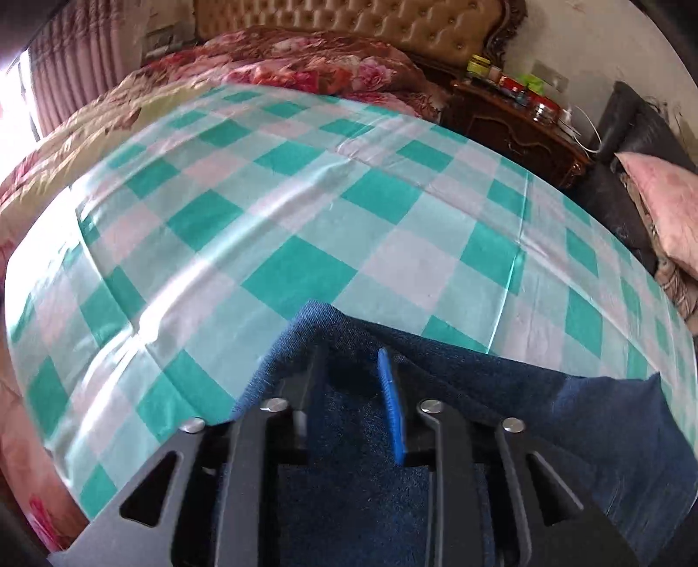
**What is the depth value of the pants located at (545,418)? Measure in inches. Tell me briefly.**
Approximately 4.6 inches.

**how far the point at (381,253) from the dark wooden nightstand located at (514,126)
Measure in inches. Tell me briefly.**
Roughly 33.3 inches.

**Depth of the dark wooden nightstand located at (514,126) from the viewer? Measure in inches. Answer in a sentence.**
I'd estimate 25.1 inches.

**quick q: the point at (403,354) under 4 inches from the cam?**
No.

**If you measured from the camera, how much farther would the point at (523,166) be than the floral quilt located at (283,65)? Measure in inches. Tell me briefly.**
7.0 inches more distance.

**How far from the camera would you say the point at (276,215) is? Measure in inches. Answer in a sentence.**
Its depth is about 8.0 inches.

